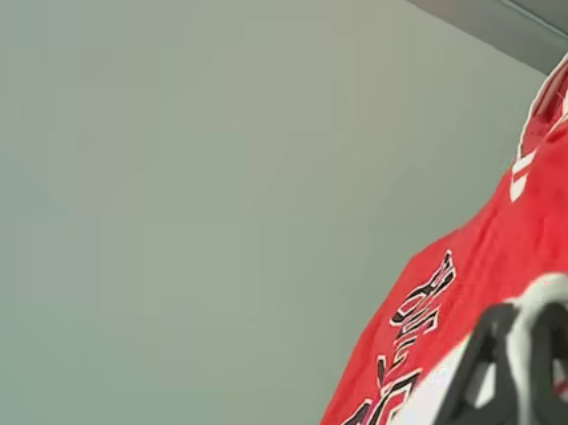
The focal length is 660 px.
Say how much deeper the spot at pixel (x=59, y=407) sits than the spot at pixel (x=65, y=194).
Roughly 9.1 inches.
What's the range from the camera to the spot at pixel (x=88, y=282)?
Roughly 33.3 inches.
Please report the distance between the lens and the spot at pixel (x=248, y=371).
Roughly 35.6 inches.
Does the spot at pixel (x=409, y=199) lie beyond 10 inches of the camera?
Yep.
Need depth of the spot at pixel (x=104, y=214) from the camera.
Roughly 30.6 inches.
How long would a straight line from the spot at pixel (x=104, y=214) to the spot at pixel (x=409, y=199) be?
Roughly 12.5 inches.
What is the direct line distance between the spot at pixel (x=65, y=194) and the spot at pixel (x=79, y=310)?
Roughly 6.8 inches.
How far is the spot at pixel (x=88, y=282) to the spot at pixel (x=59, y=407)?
Roughly 10.0 inches.
